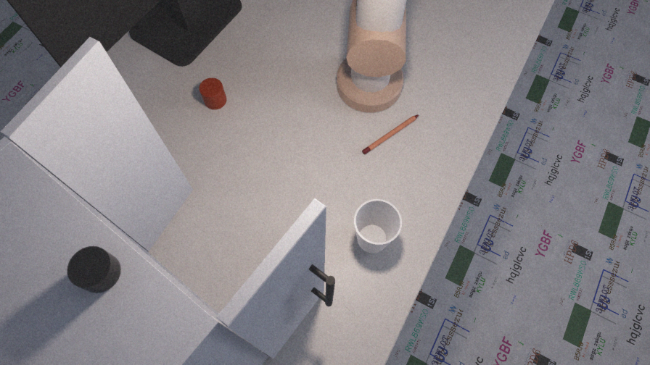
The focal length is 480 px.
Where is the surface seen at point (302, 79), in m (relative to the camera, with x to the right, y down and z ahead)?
(-0.049, -0.220, 1.027)

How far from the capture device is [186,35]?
3.475ft

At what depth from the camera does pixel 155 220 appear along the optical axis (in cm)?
84.1

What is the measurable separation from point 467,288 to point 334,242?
2.712 feet

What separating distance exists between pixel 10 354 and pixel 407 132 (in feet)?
2.488

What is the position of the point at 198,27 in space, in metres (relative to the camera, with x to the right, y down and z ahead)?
(-0.281, -0.345, 1.069)

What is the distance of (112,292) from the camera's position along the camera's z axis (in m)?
0.422

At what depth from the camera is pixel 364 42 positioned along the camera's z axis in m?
0.812

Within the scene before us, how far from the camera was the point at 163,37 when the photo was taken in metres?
1.057

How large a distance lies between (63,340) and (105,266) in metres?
0.071

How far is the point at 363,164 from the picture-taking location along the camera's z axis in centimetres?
94.8

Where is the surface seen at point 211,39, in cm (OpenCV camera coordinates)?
(-24.9, -31.5, 105.8)

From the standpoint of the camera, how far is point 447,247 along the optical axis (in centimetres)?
159.9

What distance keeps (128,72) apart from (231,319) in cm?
79.0

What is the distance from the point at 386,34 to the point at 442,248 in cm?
96.2

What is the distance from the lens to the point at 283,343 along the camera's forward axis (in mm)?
792

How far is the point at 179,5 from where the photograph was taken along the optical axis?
994 mm

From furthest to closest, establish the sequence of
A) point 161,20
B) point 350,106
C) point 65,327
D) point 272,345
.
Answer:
point 161,20 → point 350,106 → point 272,345 → point 65,327

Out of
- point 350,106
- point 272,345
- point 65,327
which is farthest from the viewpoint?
point 350,106

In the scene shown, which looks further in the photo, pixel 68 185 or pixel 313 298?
pixel 313 298

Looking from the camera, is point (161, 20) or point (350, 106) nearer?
point (350, 106)

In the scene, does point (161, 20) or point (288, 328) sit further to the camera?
point (161, 20)

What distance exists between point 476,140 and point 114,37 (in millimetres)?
735
